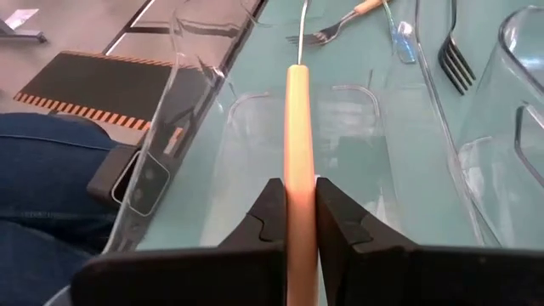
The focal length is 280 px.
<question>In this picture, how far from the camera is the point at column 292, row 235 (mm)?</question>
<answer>89 millimetres</answer>
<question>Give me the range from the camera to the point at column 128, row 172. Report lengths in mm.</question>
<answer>206 millimetres</answer>
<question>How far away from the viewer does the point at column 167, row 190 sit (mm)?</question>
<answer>250 millimetres</answer>
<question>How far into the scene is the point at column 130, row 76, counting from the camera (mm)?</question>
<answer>1816 millimetres</answer>
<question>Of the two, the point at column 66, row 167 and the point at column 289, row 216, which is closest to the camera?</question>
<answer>the point at column 289, row 216</answer>
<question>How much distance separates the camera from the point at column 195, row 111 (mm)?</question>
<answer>289 millimetres</answer>
